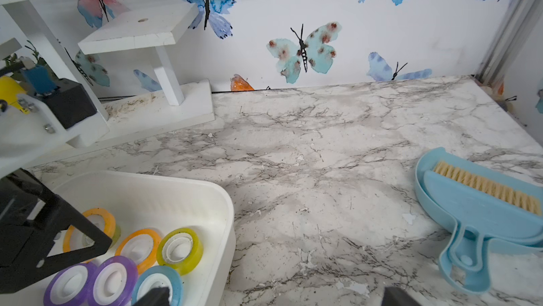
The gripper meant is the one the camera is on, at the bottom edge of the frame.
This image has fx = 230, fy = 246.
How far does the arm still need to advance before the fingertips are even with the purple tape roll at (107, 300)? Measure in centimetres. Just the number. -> 9.6
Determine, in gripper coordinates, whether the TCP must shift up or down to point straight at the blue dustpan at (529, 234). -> down
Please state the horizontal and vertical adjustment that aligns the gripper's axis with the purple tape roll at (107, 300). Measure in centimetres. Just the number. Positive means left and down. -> +17.6, +13.4
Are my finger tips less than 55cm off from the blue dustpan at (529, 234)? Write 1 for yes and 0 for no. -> 1
